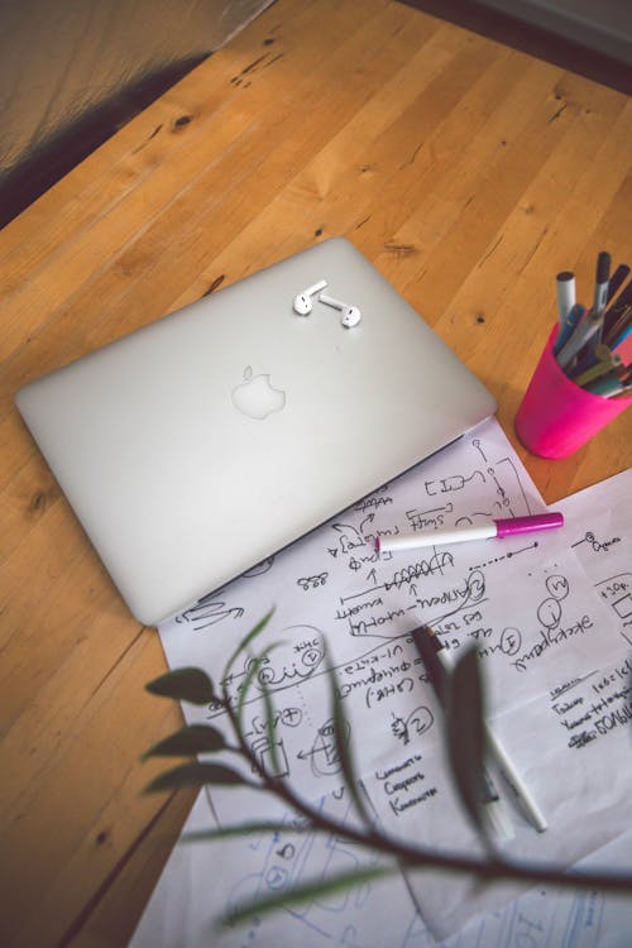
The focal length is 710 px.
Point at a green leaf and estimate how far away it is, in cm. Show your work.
Position in the image: (467, 733)
Edge pixels: (464, 652), (484, 837)
Size in the image = sqrt((484 - 464)**2 + (837 - 652)**2) = 186 px
Real size ~ 8.1 cm
Depth = focal length * real size / size in the image = 710 * 8.1 / 186 = 30.9 cm
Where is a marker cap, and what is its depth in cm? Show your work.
Position in the image: (528, 523)
Edge pixels: (497, 528), (563, 518)
Size in the image = sqrt((563 - 497)**2 + (528 - 518)**2) = 67 px
Real size ~ 5.0 cm
Depth = focal length * real size / size in the image = 710 * 5.0 / 67 = 53.0 cm
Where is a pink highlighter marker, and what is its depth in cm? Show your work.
Position in the image: (472, 532)
Edge pixels: (376, 546), (563, 518)
Size in the image = sqrt((563 - 376)**2 + (546 - 518)**2) = 189 px
Real size ~ 14.2 cm
Depth = focal length * real size / size in the image = 710 * 14.2 / 189 = 53.3 cm
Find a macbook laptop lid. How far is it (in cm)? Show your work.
Position in the image: (248, 424)
Edge pixels: (73, 503), (437, 336)
Size in the image = sqrt((437 - 73)**2 + (503 - 336)**2) = 400 px
Real size ~ 29.5 cm
Depth = focal length * real size / size in the image = 710 * 29.5 / 400 = 52.4 cm
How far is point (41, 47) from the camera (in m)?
0.72
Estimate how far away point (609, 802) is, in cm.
46.2
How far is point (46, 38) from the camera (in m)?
0.72
